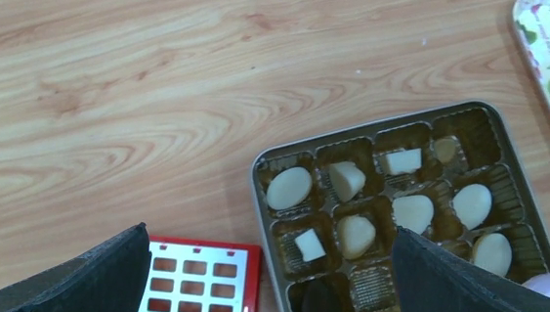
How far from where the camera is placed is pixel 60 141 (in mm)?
359

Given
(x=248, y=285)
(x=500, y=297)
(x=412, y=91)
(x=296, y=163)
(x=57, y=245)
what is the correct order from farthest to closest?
(x=412, y=91)
(x=57, y=245)
(x=296, y=163)
(x=248, y=285)
(x=500, y=297)

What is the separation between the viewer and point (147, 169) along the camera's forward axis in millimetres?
350

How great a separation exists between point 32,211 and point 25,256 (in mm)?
37

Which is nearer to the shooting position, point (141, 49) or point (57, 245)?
point (57, 245)

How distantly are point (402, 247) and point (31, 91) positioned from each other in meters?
0.36

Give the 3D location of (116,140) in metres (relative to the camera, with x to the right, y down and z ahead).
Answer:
(-0.134, -0.013, 0.358)

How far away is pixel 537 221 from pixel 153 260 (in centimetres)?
26.3

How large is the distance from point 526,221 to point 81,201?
336 millimetres

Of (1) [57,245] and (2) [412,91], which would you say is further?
(2) [412,91]

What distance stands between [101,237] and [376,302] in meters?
0.22

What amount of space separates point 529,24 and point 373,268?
0.26 metres

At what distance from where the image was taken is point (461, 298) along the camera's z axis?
0.307 feet

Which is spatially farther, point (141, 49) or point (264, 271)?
point (141, 49)

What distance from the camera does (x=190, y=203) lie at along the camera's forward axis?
13.45 inches

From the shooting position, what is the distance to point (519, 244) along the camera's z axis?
29.4cm

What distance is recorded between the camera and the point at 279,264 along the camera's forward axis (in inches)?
10.83

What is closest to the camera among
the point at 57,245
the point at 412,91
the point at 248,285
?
the point at 248,285

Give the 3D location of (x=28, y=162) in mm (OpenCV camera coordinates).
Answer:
(-208, 6, 355)

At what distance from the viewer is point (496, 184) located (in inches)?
12.02

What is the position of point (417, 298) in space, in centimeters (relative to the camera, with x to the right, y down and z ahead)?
(4.2, 4.2, 12.0)

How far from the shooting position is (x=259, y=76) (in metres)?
0.37

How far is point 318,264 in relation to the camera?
0.30 meters
